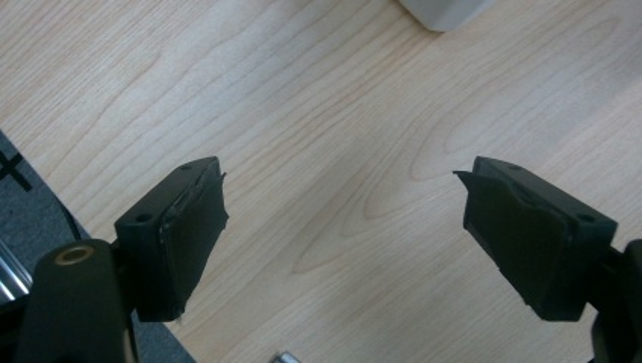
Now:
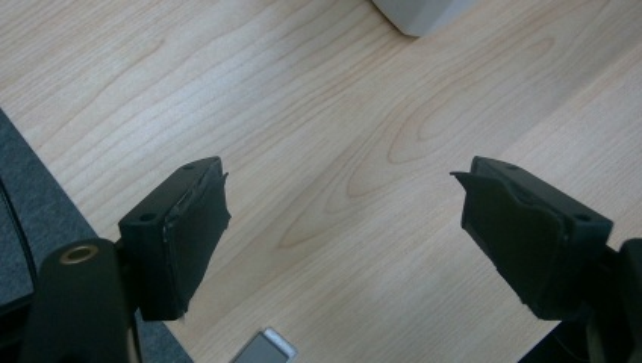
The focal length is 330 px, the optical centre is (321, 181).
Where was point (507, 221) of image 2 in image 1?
on the gripper
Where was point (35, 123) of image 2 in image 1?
[41, 151]
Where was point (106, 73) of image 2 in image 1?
[104, 94]
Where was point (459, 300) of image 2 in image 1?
[487, 325]
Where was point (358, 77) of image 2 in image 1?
[375, 83]
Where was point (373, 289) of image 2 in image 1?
[393, 315]
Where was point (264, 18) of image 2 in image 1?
[266, 20]
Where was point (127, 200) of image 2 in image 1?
hidden
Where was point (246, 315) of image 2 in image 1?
[262, 340]
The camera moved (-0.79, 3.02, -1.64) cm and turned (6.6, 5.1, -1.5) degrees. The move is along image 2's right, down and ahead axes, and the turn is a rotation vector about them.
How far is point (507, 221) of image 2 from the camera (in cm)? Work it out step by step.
Same point in image 1: it moves with the camera, so can't triangulate
Depth by eye: about 8.5 cm
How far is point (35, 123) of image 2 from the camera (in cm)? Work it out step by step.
Same point in image 1: (41, 151)
Lens distortion: small
With the camera's turn undone = (41, 151) rotated by (-6.6, -5.1, 1.5) degrees = (-12, 180)
Disparity in y = 180 - 123 = 57 px
Pixels from centre = 180 - 181 = -1 px
Depth = (focal length * move down - pixels from centre * move ahead) / disparity = (330 * 3.02 - (-1) * (-1.64)) / 57 = (996.6 - 1.64) / 57 = 994.96 / 57 = 17.5 cm
